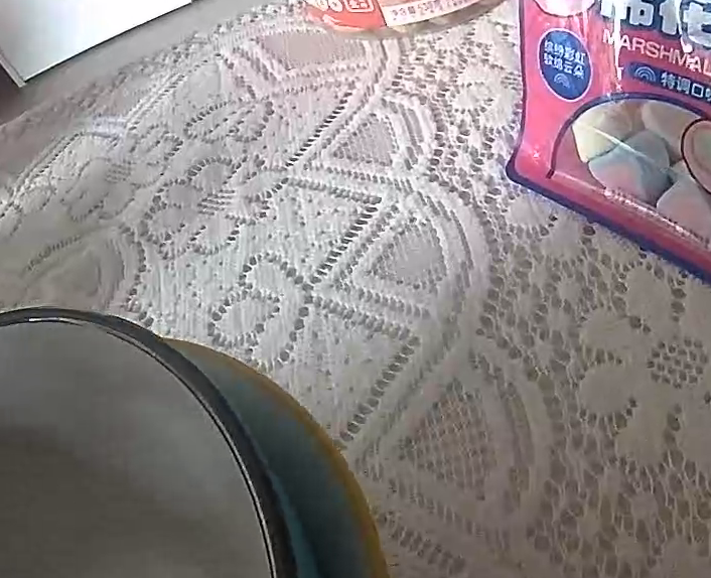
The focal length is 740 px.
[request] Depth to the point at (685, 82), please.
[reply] Approx. 20.0 cm
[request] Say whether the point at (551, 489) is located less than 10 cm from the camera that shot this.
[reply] No
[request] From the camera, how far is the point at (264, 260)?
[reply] Approx. 28.1 cm
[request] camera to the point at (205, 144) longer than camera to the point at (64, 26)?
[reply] No
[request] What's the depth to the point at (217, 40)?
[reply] Approx. 42.0 cm
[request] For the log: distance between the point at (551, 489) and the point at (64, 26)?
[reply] Approx. 160.3 cm
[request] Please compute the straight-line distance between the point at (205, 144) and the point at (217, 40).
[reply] Approx. 10.9 cm
